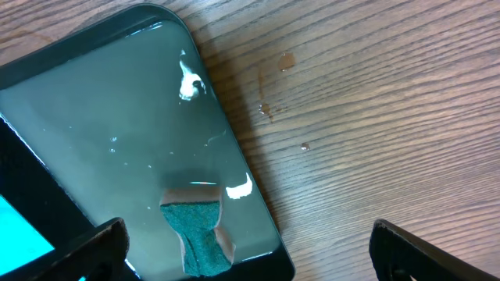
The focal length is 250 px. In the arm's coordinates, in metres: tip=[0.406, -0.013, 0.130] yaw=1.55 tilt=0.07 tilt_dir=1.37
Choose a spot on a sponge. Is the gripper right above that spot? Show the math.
Sponge: pixel (190, 205)
Going straight down, the gripper lands at: (238, 113)
Offset right in the image ≈ -0.042 m
Offset up in the image ≈ -0.074 m
Image right, in the arm's axes = (cos(yaw), sin(yaw)) = (cos(1.55), sin(1.55)) = (0.021, 1.000)
Image up, in the arm's axes = (-sin(yaw), cos(yaw)) = (-1.000, 0.021)
Move = offset right × image right + offset up × image up = -0.042 × (0.021, 1.000) + (-0.074) × (-1.000, 0.021) = (0.073, -0.044) m
New position = tip + move = (0.406, -0.013) + (0.073, -0.044) = (0.479, -0.057) m
Distance to move = √(0.073² + (-0.044)²) = 0.085 m
Lined up (within 0.02 m)? 0.085 ≥ 0.02, so no
